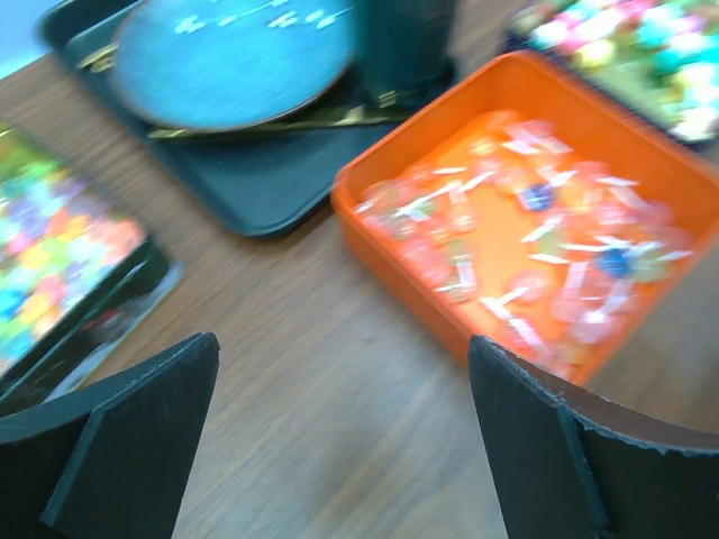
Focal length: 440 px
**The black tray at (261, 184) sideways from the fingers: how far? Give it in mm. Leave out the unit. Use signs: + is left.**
+73

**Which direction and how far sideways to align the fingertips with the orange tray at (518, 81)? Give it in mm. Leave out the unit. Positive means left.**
-125

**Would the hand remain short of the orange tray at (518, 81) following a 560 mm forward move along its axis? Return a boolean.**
False

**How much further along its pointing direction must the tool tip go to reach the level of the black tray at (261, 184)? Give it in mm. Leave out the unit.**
198

